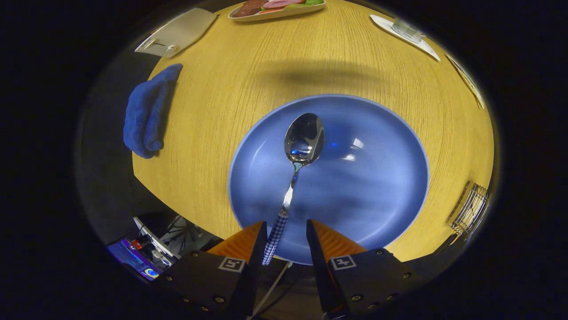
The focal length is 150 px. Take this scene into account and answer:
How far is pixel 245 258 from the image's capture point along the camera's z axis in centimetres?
7.5

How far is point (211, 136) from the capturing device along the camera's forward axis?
16.8cm

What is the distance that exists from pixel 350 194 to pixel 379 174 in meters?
0.04

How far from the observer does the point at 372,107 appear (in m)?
0.10

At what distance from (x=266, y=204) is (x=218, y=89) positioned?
0.18 meters

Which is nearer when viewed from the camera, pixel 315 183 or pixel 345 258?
pixel 345 258

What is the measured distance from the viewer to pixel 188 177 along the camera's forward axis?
0.19 meters

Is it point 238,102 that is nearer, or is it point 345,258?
point 345,258

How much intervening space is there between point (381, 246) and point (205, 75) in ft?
1.15

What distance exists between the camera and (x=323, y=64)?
0.396 feet

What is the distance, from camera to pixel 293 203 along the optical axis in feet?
0.50

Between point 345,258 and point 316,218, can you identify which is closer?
point 345,258

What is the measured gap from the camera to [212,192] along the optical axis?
18.7 centimetres

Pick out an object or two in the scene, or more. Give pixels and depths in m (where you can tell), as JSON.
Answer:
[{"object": "spoon", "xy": [298, 155], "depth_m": 0.116}, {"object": "blue plate", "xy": [377, 186], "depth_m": 0.132}, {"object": "wire holder", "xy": [471, 209]}]

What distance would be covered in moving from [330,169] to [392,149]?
68mm

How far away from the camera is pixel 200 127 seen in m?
0.17

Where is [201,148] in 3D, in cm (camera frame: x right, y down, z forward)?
(-12.0, -2.7, 17.6)

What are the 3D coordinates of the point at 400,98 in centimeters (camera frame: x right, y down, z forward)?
(12.8, -8.7, 11.0)
